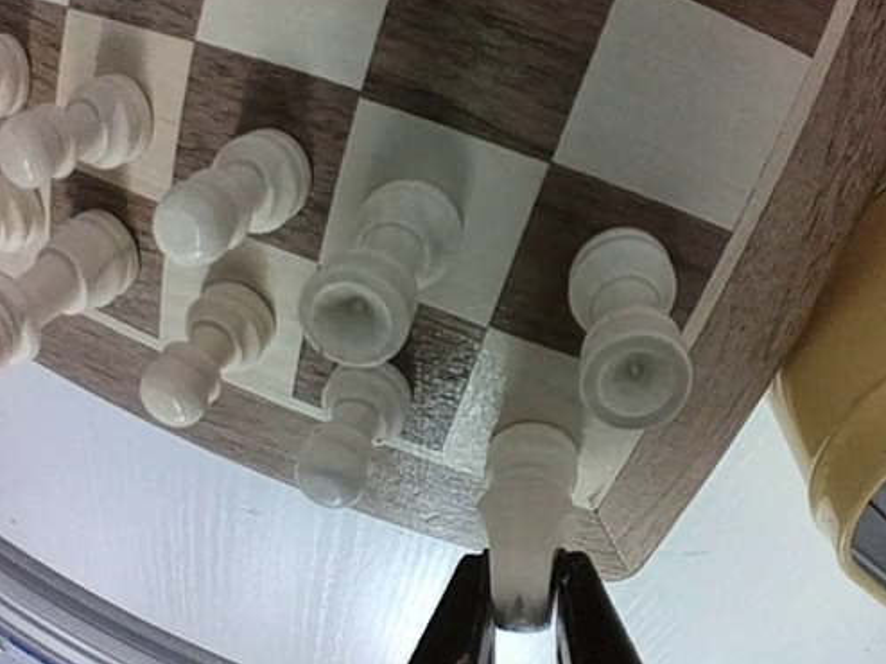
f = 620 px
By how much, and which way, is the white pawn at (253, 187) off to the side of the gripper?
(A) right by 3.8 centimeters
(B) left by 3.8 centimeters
B
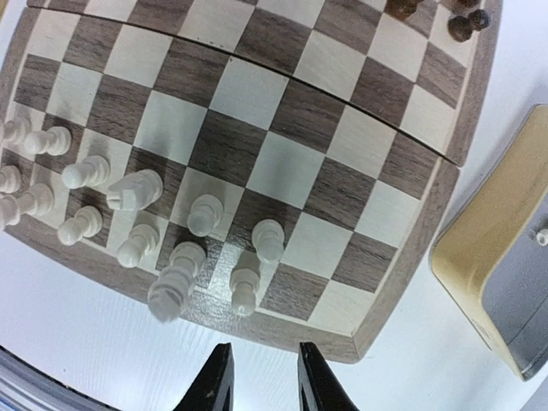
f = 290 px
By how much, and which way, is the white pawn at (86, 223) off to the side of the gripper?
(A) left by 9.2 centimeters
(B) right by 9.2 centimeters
A
